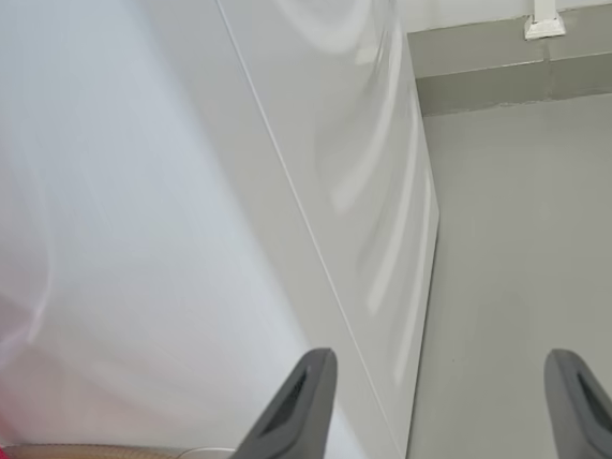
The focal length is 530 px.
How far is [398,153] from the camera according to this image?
539mm

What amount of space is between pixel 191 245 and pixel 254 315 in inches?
1.93

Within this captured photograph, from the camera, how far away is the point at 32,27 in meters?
0.214

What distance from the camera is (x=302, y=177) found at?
12.00 inches

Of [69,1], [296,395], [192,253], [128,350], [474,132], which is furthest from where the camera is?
[474,132]

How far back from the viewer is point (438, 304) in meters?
0.626

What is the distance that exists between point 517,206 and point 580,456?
2.352ft

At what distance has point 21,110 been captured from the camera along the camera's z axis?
9.41 inches

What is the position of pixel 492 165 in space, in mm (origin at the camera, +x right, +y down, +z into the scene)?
(299, -106, 844)

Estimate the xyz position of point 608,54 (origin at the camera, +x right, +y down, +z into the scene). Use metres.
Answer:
(0.524, -0.314, 0.896)

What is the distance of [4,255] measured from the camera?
32.7cm

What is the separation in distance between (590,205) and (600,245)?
0.290 feet

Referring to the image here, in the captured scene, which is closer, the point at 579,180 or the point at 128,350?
the point at 128,350

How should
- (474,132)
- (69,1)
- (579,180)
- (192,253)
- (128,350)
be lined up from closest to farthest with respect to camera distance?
(69,1), (192,253), (128,350), (579,180), (474,132)

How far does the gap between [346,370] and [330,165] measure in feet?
0.430

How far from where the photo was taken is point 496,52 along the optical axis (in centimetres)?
102.8

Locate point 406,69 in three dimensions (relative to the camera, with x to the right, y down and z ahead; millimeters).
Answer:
(112, -176, 611)

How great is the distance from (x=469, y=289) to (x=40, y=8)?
20.87 inches

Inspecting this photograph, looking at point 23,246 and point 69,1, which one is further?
point 23,246

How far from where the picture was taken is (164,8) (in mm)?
210

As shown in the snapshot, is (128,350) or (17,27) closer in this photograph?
(17,27)

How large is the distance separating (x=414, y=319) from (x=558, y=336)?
162 mm

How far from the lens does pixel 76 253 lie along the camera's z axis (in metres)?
0.284
